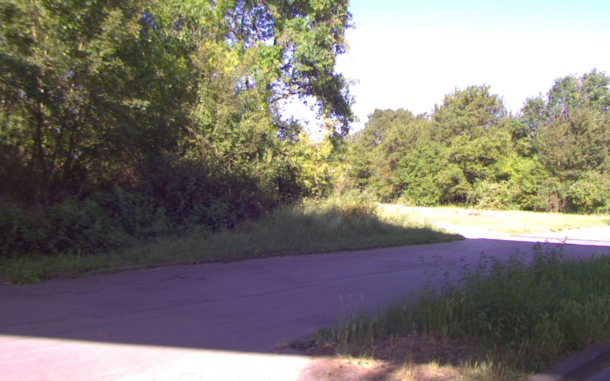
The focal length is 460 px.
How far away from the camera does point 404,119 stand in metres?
58.9

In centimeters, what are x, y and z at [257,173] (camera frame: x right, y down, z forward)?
(-133, -45, 1301)

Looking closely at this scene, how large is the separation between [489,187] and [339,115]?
24.2 meters

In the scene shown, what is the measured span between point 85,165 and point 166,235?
2990 millimetres

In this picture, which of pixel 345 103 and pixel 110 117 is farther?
pixel 345 103

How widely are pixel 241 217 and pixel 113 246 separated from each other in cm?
448

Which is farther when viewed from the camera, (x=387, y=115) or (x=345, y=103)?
(x=387, y=115)

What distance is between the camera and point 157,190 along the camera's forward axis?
38.7ft

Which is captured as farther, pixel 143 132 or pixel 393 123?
pixel 393 123

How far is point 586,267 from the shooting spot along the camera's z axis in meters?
6.63

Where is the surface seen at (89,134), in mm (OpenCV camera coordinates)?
(-5072, -1281, 11088)

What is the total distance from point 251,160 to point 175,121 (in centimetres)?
275

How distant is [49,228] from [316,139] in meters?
9.76

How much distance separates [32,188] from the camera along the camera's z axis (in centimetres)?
1080

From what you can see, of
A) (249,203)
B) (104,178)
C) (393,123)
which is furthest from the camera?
(393,123)

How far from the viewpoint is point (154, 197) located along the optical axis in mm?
11785

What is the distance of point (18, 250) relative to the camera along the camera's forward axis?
7781 mm

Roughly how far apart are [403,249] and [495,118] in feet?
129

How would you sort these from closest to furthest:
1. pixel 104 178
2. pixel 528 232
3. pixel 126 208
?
1. pixel 126 208
2. pixel 104 178
3. pixel 528 232

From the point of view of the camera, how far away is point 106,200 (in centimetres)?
995

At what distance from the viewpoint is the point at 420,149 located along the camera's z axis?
45329 millimetres

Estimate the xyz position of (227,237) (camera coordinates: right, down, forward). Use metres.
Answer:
(-1.63, 0.95, 9.71)

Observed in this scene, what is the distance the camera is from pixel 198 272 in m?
7.29
